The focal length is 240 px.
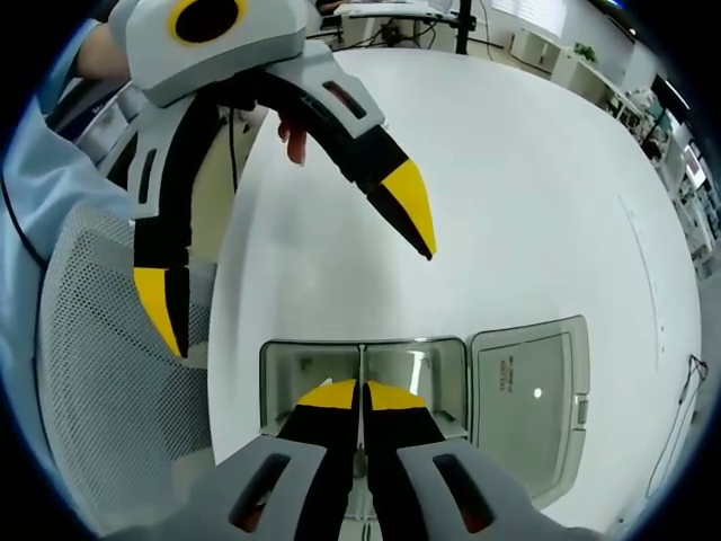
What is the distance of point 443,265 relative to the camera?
0.593 feet

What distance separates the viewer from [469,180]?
0.683ft

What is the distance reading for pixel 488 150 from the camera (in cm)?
22.3

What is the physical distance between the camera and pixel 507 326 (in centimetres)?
15.9

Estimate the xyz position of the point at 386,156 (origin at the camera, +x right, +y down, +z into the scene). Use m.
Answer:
(0.011, -0.053, 0.097)

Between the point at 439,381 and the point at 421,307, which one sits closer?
the point at 439,381

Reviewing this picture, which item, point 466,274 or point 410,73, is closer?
point 466,274

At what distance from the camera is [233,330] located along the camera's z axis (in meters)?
0.175

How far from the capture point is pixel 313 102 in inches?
3.30

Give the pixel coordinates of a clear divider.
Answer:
(361,358)

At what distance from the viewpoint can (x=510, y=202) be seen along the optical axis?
19.7cm

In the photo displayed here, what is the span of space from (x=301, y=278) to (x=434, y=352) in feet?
0.380

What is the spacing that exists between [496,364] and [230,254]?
234mm

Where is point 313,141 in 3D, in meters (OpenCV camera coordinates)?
(-0.056, -0.157, 0.244)

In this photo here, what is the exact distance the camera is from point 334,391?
0.093m

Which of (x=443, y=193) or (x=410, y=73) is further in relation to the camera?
(x=410, y=73)

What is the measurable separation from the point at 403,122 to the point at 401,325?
0.238 m

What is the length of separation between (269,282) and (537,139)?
1.292 ft
